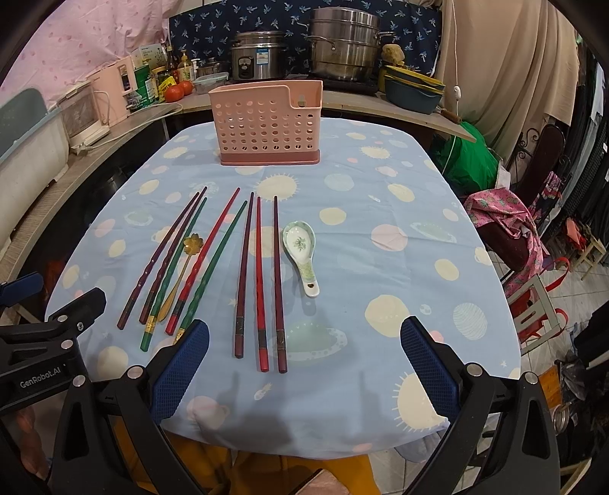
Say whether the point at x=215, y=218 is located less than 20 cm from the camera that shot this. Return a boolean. false
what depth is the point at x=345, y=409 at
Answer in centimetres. Looks like 16.6 cm.
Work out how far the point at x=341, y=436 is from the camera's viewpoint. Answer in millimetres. Looks like 151 mm.
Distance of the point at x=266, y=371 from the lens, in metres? Maybe 0.185 m.
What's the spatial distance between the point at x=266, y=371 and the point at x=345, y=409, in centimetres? I get 7.6 cm.
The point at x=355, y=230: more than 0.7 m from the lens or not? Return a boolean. false
